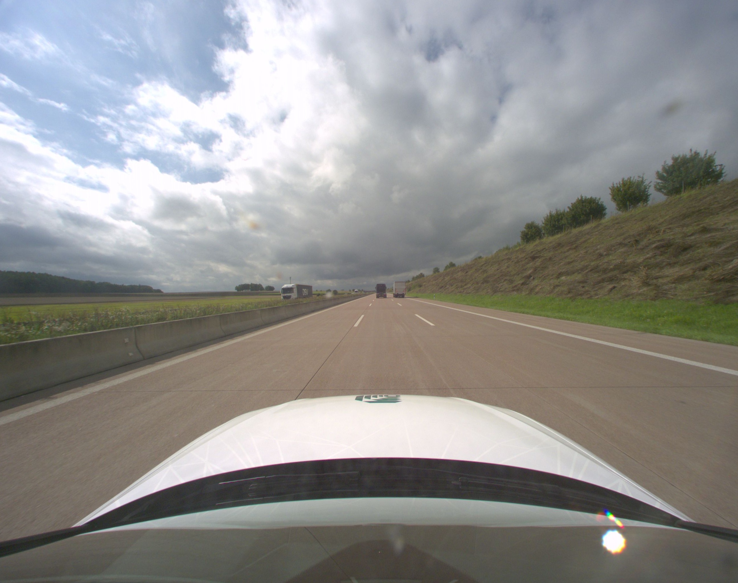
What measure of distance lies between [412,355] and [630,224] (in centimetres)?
3082

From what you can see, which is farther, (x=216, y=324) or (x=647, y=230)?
(x=647, y=230)

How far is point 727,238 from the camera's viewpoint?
1484 cm

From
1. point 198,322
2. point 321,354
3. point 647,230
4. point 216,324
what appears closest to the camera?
point 321,354

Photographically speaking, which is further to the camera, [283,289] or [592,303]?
[283,289]

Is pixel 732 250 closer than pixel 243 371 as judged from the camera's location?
No

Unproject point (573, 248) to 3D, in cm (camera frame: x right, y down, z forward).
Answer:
(2158, -436, 2988)

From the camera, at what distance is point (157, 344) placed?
284 inches

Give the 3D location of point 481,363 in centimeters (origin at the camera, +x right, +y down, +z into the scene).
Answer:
(222, 150, 570)

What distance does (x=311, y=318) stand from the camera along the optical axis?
644 inches

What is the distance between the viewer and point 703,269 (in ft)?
45.0

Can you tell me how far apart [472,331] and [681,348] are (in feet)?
17.0

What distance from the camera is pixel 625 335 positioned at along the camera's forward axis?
8788 millimetres

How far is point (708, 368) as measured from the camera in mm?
5091

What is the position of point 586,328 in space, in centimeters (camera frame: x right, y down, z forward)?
(805, 144, 1047)

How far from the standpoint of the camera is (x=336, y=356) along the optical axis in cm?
657

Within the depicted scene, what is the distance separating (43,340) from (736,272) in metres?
22.8

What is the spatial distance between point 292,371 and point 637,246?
26.4 m

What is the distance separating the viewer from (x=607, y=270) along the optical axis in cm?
2024

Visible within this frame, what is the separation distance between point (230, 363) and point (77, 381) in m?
2.49

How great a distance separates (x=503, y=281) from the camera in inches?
1468

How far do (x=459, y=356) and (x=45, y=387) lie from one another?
764 centimetres

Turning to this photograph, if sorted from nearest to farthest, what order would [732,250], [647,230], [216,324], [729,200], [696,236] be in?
[216,324] < [732,250] < [696,236] < [729,200] < [647,230]
